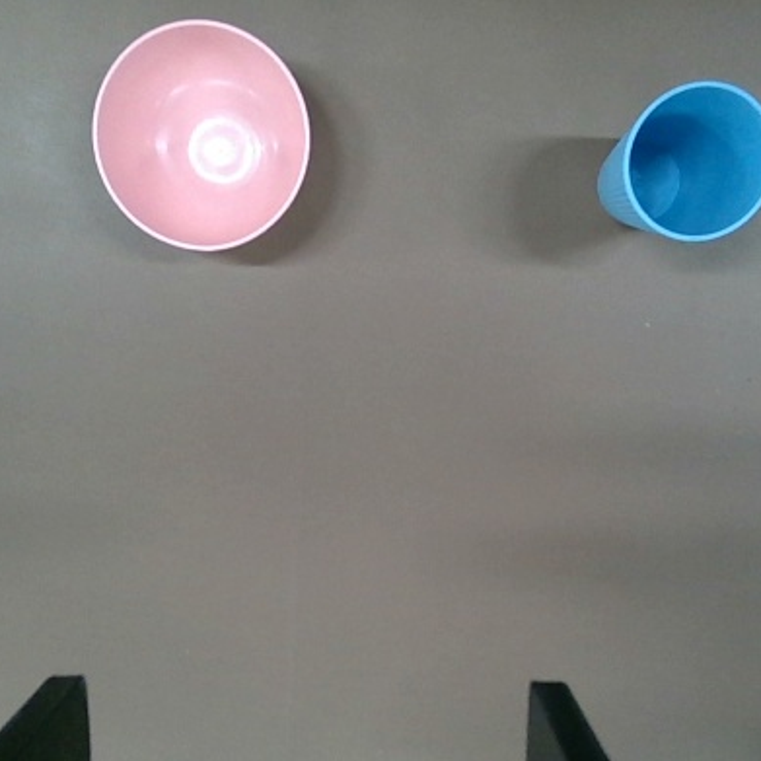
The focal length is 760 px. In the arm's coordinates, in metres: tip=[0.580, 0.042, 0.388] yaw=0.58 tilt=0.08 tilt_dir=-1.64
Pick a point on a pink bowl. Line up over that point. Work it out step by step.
Pink bowl: pixel (201, 113)
Going straight down, the gripper lands at: (370, 410)
Offset right in the picture ≈ -0.108 m
Offset up in the picture ≈ 0.202 m
Picture right, in the arm's axes = (cos(yaw), sin(yaw)) = (cos(0.58), sin(0.58)) = (0.836, 0.548)
Picture up, in the arm's axes = (-sin(yaw), cos(yaw)) = (-0.548, 0.836)
Move = offset right × picture right + offset up × picture up = -0.108 × (0.836, 0.548) + 0.202 × (-0.548, 0.836) = (-0.201, 0.110) m
Target = tip + move = (0.580, 0.042) + (-0.201, 0.110) = (0.379, 0.152) m
Distance to move = √((-0.201)² + 0.110²) = 0.229 m
Already lined up (within 0.02 m)? 0.229 ≥ 0.02, so no
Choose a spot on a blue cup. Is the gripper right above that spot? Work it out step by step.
Blue cup: pixel (691, 172)
Going straight down, the gripper lands at: (370, 410)
Offset right in the picture ≈ 0.211 m
Offset up in the picture ≈ 0.158 m
Picture right, in the arm's axes = (cos(yaw), sin(yaw)) = (cos(0.58), sin(0.58)) = (0.836, 0.548)
Picture up, in the arm's axes = (-sin(yaw), cos(yaw)) = (-0.548, 0.836)
Move = offset right × picture right + offset up × picture up = 0.211 × (0.836, 0.548) + 0.158 × (-0.548, 0.836) = (0.090, 0.248) m
Target = tip + move = (0.580, 0.042) + (0.090, 0.248) = (0.670, 0.290) m
Distance to move = √(0.090² + 0.248²) = 0.264 m
Lined up (within 0.02 m)? 0.264 ≥ 0.02, so no
